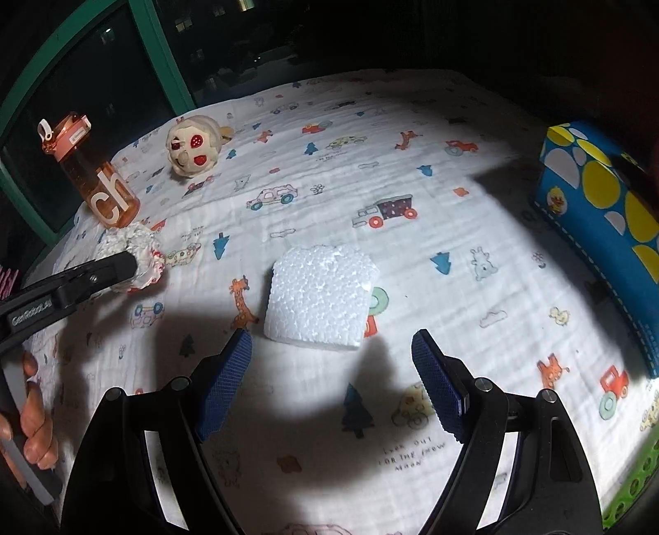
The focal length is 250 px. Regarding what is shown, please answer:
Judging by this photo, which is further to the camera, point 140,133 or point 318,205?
point 140,133

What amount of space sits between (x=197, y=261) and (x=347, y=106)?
0.333 metres

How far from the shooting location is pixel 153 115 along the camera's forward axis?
368 millimetres

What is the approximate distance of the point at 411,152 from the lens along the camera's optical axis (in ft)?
0.822

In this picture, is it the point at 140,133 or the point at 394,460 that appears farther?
the point at 140,133

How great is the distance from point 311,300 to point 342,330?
2.5 centimetres

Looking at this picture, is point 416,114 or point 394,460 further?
point 416,114

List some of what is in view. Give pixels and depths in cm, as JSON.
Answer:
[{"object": "white foam block", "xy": [321, 292], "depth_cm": 14.4}]

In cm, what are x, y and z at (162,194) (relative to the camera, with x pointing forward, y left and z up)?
(31.9, 26.1, 11.0)

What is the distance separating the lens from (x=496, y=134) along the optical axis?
0.254m

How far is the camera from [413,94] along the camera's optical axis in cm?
36.2

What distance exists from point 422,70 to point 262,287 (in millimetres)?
574

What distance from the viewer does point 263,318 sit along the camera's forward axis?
170mm

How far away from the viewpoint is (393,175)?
0.760 ft

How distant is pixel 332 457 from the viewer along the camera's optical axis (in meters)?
0.111

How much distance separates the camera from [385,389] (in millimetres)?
129

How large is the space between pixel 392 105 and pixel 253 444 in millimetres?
448

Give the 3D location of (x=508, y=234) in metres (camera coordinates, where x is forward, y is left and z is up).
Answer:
(0.168, -0.142, 0.025)
